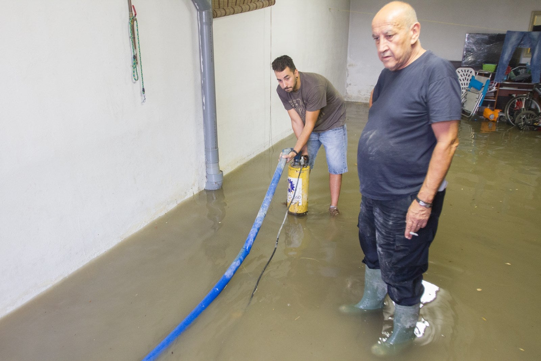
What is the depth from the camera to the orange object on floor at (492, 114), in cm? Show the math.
Opposite edges: (483, 113), (498, 115)
Physical size parallel to the image plane ≈ 28.3 cm
Size in the image = √((498 − 483)² + (115 − 113)²) = 15 px
Focal length ≈ 380 px
Distance = focal length × physical size / size in the image = 380 × 28.3 / 15 = 716.9 cm
